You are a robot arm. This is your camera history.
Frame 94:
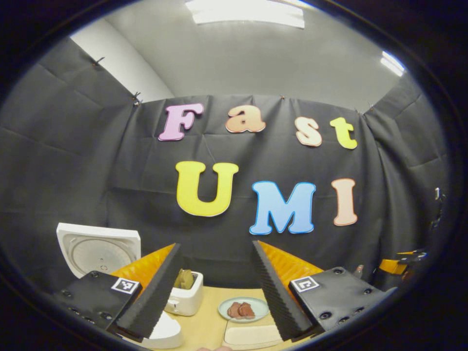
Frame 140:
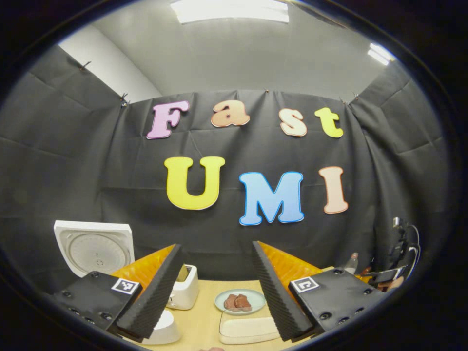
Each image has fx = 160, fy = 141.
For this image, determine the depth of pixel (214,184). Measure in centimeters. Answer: 85.2 cm.
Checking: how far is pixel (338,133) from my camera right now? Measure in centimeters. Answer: 81.2 cm.
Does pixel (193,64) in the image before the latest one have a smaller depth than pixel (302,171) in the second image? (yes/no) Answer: No.
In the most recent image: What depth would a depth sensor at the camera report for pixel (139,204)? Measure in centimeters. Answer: 81.2 cm.
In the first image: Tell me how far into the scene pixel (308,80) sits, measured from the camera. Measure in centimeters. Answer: 181.1 cm.
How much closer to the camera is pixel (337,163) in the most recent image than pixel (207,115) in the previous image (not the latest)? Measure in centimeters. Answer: 18.9 cm.
